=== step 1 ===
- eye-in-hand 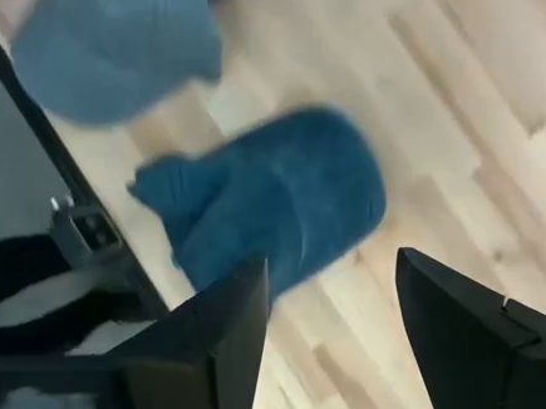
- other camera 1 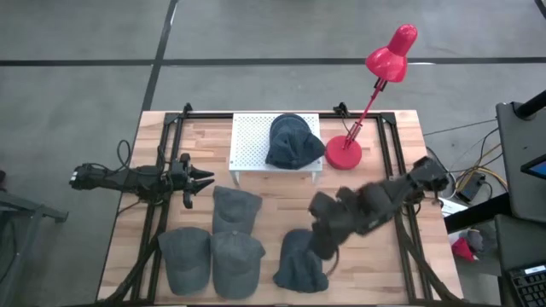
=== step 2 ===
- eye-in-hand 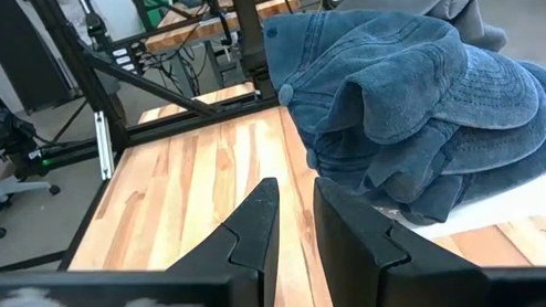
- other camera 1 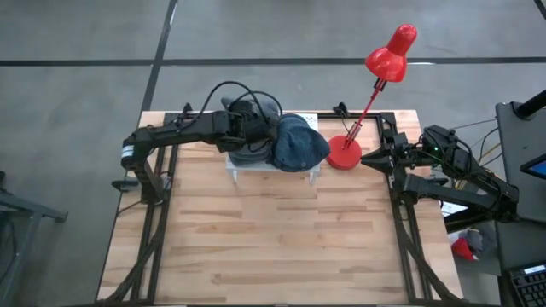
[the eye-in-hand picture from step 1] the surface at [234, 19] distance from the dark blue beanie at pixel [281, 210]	186 millimeters
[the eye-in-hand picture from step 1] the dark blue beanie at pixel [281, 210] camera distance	339 millimeters
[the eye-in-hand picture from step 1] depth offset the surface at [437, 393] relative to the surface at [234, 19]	-297 millimeters
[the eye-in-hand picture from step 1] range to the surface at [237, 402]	73 millimeters
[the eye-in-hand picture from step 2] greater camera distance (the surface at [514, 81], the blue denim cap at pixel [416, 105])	the surface at [514, 81]
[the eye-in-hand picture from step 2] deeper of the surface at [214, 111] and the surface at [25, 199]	the surface at [25, 199]
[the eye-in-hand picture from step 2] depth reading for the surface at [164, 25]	1919 millimeters
